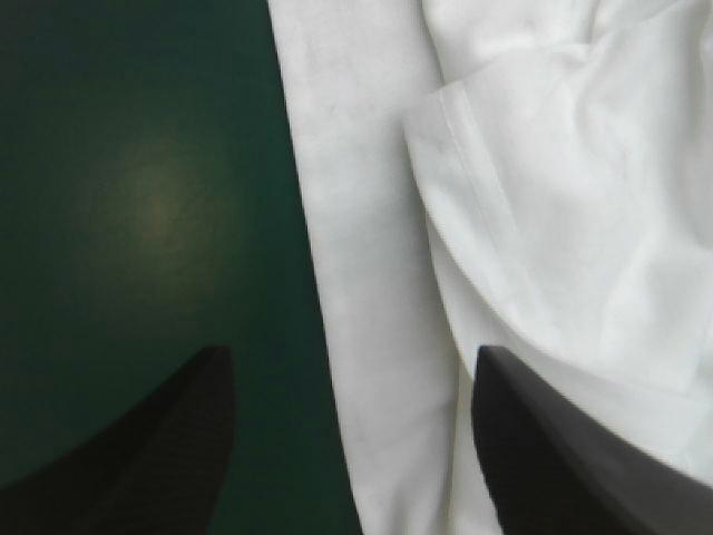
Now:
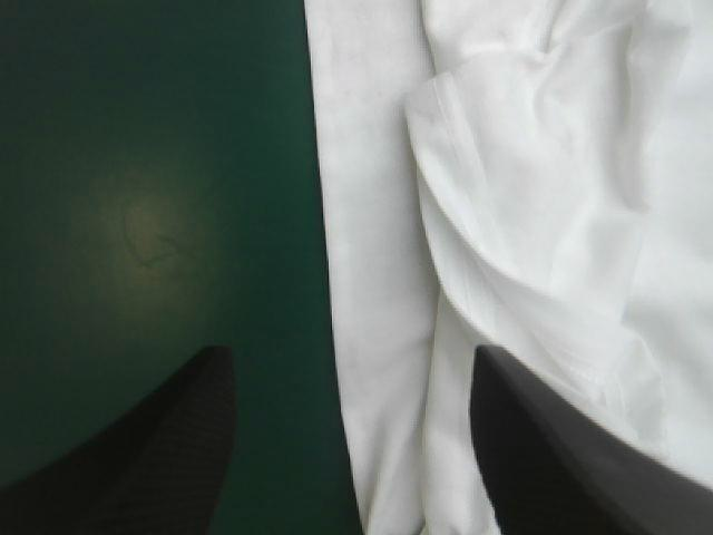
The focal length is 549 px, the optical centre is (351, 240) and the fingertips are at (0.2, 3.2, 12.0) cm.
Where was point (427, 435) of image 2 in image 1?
[453, 521]
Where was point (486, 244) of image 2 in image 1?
[516, 306]
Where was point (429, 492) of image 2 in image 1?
out of view
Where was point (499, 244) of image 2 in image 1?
[533, 305]
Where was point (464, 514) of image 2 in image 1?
out of view
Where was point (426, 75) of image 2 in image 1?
[430, 80]
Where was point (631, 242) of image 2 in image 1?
[704, 289]
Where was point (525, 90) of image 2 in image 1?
[562, 99]
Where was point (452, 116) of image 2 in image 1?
[467, 142]
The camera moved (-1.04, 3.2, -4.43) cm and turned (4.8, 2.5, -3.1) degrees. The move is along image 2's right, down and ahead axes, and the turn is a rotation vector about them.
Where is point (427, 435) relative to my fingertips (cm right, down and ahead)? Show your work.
Same point in image 1: (453, 521)
Lens distortion: small
Without the rotation = (453, 521) rotated by (-4.8, -2.5, 3.1) degrees = (416, 584)
Shift in y = 584 - 435 = 149 px
Pixels from centre = 584 - 240 = 344 px
Depth = (focal length * move down - pixels from centre * move ahead) / shift = (549 * 3.2 - 344 * (-4.43)) / 149 = (1756.8 - (-1523.92)) / 149 = 3280.72 / 149 = 22.0 cm
Right of the camera = (x - centre x) * depth / focal length = (427 - 351) * 22.0 / 549 = 3.0 cm
Down from the camera = (y - centre y) * depth / focal length = (435 - 240) * 22.0 / 549 = 7.8 cm
From the fingertips = (right, down, depth) - fingertips = (3.0, 7.8, 22.0) - (0.2, 3.2, 12.0) = (2.8, 4.6, 10.0) cm
Between the fingers? no
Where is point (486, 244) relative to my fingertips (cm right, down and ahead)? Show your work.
Same point in image 1: (516, 306)
Lens distortion: small
Without the rotation = (516, 306) rotated by (-4.8, -2.5, 3.1) degrees = (487, 360)
Shift in y = 360 - 244 = 116 px
Pixels from centre = 360 - 240 = 120 px
Depth = (focal length * move down - pixels from centre * move ahead) / shift = (549 * 3.2 - 120 * (-4.43)) / 116 = (1756.8 - (-531.6)) / 116 = 2288.4 / 116 = 19.7 cm
Right of the camera = (x - centre x) * depth / focal length = (486 - 351) * 19.7 / 549 = 4.8 cm
Down from the camera = (y - centre y) * depth / focal length = (244 - 240) * 19.7 / 549 = 0.1 cm
From the fingertips = (right, down, depth) - fingertips = (4.8, 0.1, 19.7) - (0.2, 3.2, 12.0) = (4.6, -3.1, 7.7) cm
Between the fingers? no
